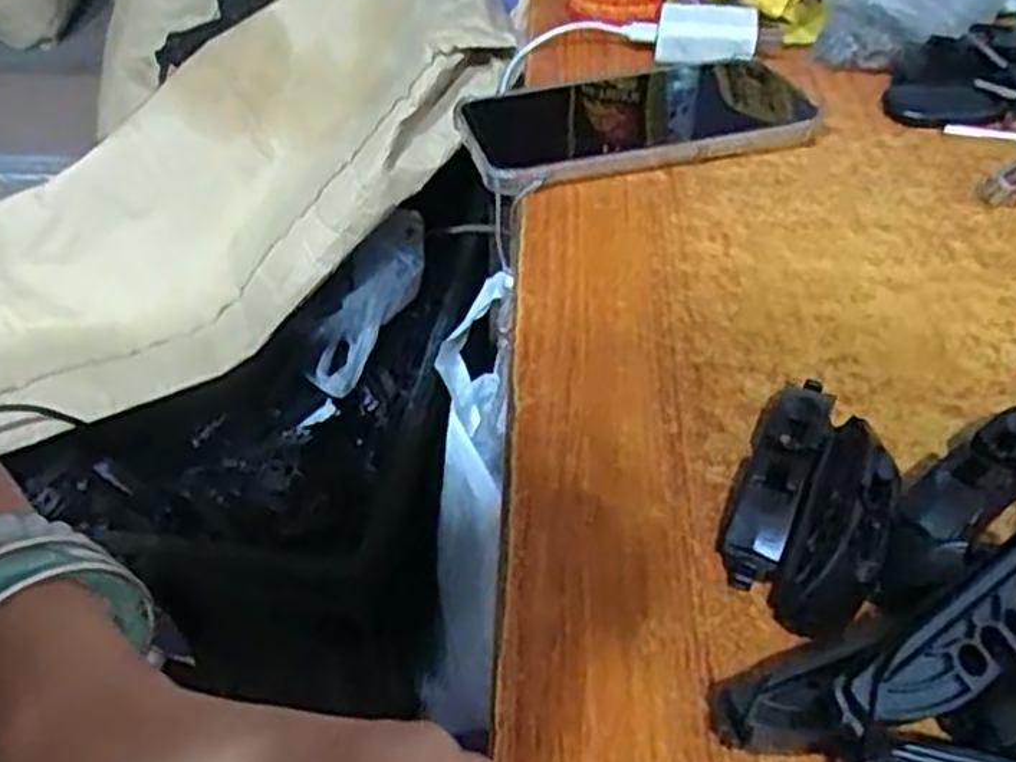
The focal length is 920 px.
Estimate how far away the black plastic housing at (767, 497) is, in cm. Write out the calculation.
Edges: (811, 382), (731, 585)
Actual size: about 6.7 cm
Apparent size = sqrt((811 - 731)^2 + (585 - 382)^2) = 218 px
Depth = focal length * actual size / apparent size = 920 * 6.7 / 218 = 28.3 cm
